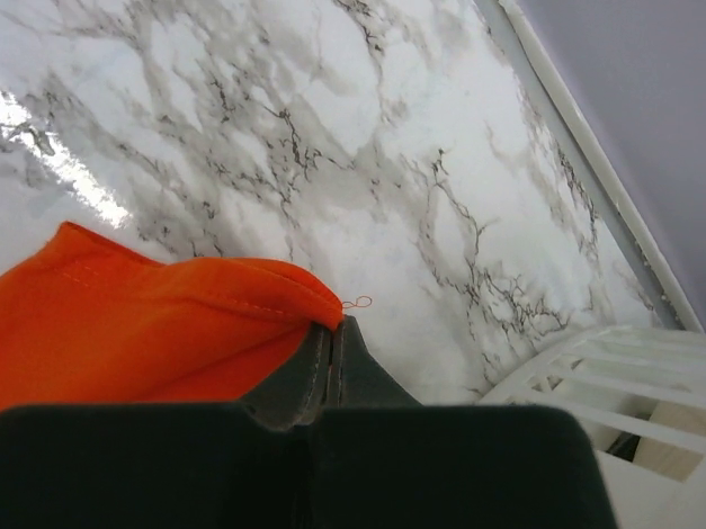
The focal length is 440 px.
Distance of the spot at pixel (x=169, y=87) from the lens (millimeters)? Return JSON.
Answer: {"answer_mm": 197}
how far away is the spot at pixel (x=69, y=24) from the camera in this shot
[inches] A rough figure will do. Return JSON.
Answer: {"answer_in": 7}
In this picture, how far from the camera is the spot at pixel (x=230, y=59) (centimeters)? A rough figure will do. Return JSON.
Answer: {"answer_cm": 21}
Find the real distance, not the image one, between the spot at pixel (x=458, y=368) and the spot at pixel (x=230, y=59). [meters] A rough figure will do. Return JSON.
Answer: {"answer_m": 0.21}
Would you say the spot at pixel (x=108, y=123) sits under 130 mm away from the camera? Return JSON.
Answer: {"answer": false}
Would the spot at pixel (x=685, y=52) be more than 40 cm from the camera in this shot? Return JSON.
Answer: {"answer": false}
